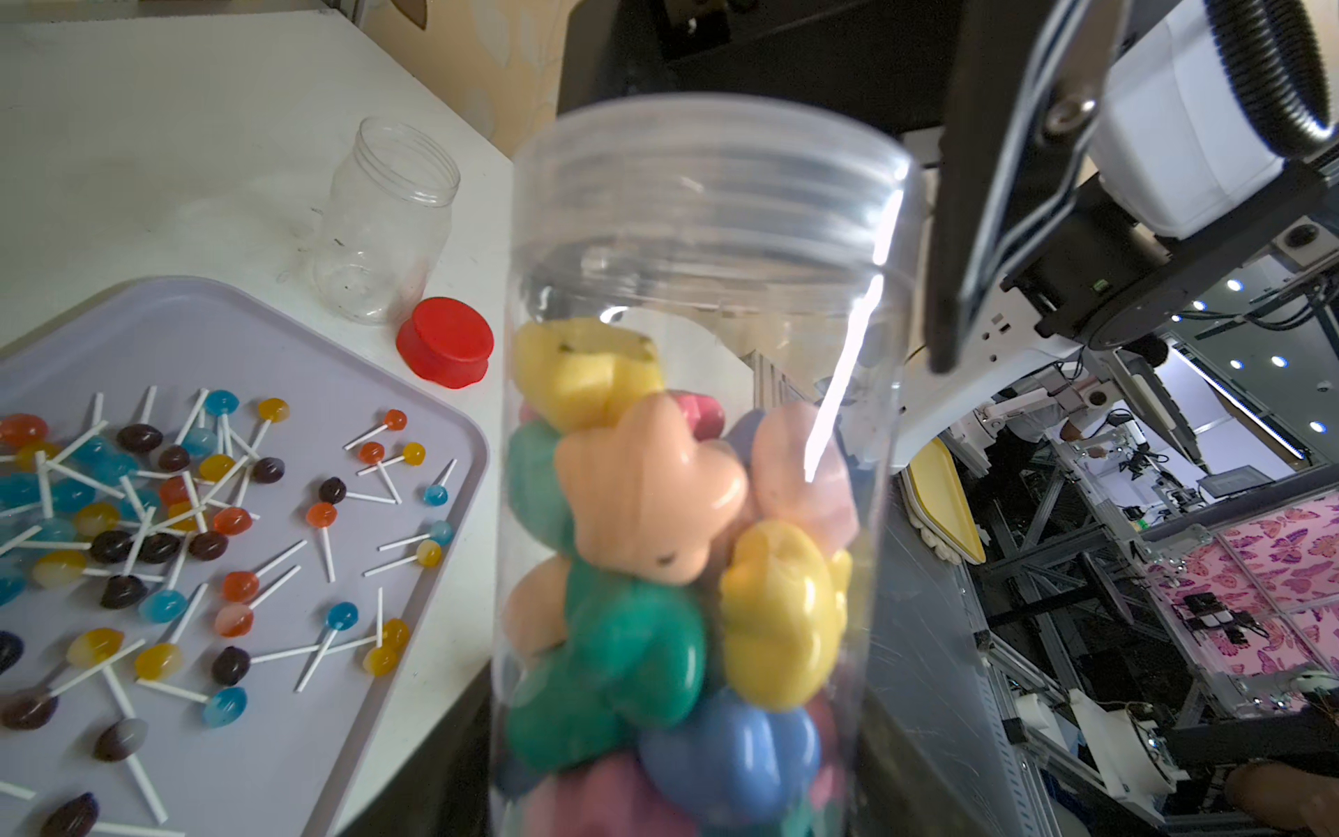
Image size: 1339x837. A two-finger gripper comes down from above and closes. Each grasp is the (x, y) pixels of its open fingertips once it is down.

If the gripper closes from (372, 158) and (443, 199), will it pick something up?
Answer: No

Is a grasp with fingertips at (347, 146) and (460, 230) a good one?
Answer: Yes

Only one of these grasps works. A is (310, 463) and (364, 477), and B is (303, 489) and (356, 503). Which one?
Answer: B

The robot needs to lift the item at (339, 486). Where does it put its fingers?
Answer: [[290, 496], [358, 515]]

